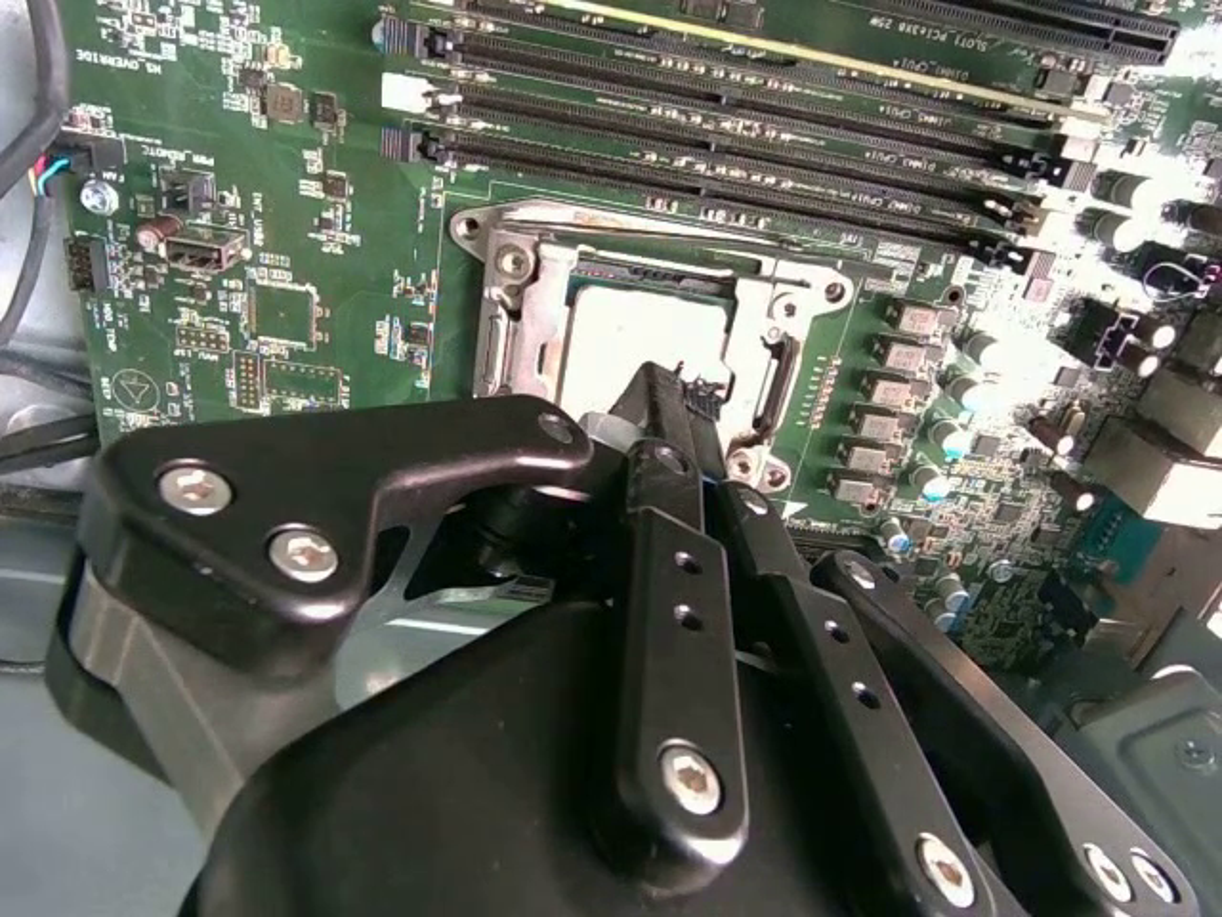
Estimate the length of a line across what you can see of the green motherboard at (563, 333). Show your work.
Physical size ≈ 29.2 cm
Opposite edges: (86, 333), (1190, 333)
Size in the image = 1190 - 86 = 1104 px
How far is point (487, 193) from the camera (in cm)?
18.1
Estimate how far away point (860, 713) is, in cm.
8.0
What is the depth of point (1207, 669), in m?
0.20
